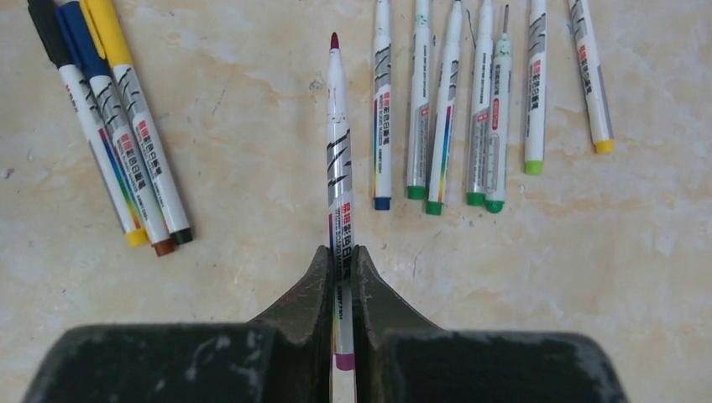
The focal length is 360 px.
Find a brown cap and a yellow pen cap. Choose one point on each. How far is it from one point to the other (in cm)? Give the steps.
Brown cap: pixel (164, 247), depth ~ 18.9 cm
Yellow pen cap: pixel (114, 56), depth ~ 18.7 cm
Gap in the image plane ~ 10.3 cm
Depth gap = 18.9 - 18.7 = 0.2 cm
Total distance = sqrt(gap in the image plane**2 + depth gap**2) = sqrt(10.3**2 + 0.2**2) = 10.3 cm
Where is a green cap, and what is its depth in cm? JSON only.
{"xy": [532, 165], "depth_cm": 21.5}
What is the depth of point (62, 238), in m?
0.191
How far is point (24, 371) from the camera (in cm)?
18.7
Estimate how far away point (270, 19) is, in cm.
20.8
